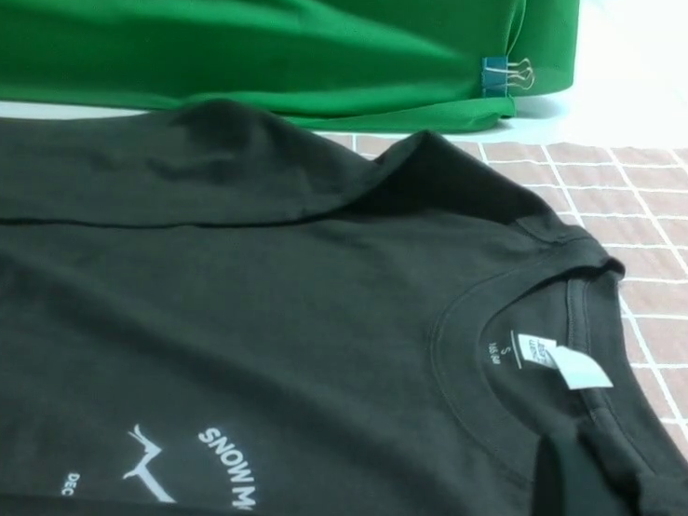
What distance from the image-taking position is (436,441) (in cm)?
35.3

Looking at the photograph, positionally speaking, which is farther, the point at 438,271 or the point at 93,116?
the point at 93,116

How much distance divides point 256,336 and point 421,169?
0.546 feet

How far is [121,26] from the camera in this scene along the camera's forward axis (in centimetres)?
64.3

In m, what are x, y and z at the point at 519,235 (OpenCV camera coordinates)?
(0.105, -0.014, 0.506)

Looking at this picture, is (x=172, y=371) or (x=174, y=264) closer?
(x=172, y=371)

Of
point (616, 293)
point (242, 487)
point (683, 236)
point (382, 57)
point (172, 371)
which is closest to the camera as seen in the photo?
point (242, 487)

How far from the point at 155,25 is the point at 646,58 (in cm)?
48.4

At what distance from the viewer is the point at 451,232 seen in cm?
50.8

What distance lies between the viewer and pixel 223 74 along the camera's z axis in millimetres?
657

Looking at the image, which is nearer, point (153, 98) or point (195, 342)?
point (195, 342)

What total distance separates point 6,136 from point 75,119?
0.054 metres

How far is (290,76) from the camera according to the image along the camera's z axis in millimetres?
654

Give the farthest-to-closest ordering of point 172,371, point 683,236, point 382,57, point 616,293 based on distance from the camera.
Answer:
point 382,57 → point 683,236 → point 616,293 → point 172,371

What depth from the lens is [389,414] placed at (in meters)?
0.367

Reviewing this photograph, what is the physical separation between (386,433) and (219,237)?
0.188 meters

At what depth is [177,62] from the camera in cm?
65.4

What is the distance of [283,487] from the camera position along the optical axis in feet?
1.084

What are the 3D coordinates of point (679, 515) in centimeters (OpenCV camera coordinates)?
(12.3, 9.4, 30.7)

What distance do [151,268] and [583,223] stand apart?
26.5 centimetres

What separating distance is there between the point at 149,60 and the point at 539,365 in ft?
1.334

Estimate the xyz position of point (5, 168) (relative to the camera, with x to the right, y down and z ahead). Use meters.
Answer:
(-0.222, -0.059, 0.562)

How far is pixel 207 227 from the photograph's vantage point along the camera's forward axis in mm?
506
